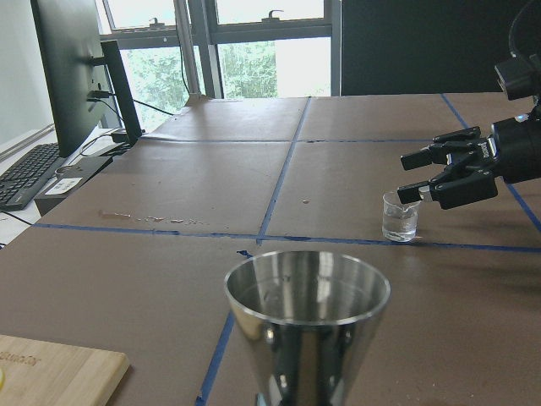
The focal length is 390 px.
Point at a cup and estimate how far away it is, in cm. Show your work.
Position in the image: (399, 227)
Edges: (383, 216), (418, 217)
Size in the image = sqrt((418 - 383)**2 + (217 - 216)**2) = 35 px
Actual size ~ 4.6 cm
Depth = focal length * actual size / size in the image = 390 * 4.6 / 35 = 51.3 cm
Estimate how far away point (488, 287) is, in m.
0.463
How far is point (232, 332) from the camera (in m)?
0.431
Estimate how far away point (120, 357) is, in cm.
39.0
